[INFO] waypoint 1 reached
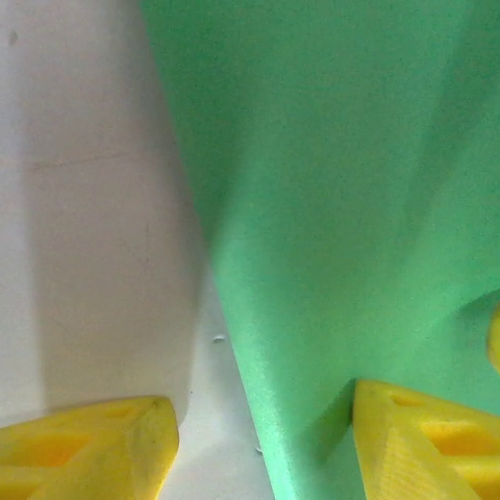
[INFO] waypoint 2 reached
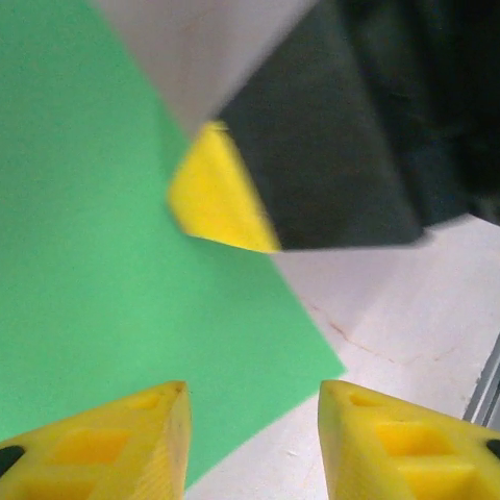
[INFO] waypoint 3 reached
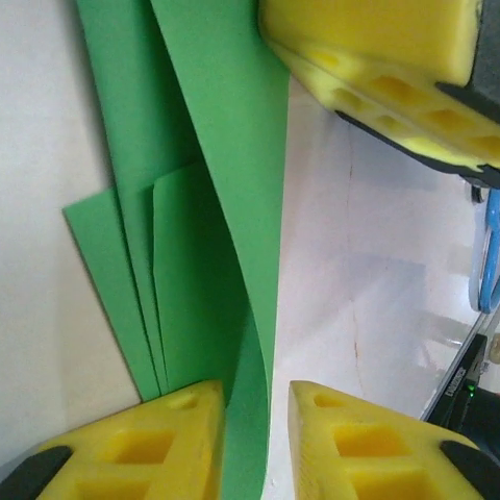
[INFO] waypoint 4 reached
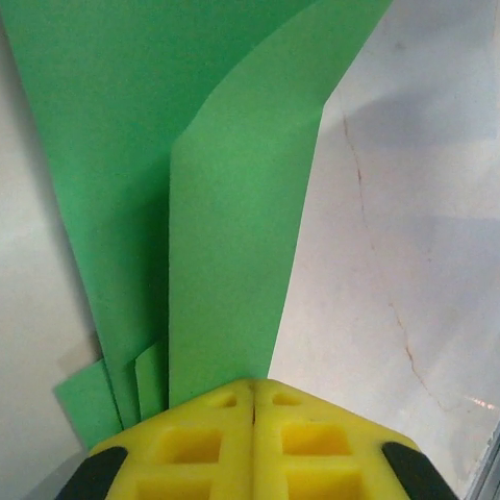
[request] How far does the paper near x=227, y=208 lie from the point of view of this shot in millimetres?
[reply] 74 mm
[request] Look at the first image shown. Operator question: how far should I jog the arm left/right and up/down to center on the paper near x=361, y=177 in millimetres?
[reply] 23 mm right / 48 mm up
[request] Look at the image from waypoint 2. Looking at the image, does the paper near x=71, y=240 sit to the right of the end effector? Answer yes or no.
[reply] no
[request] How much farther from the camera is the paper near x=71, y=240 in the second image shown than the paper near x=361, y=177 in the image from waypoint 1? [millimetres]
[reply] 45 mm
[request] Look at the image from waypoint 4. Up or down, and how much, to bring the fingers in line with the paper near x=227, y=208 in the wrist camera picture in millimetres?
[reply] 47 mm up
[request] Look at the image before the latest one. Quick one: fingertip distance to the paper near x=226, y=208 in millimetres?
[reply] 45 mm
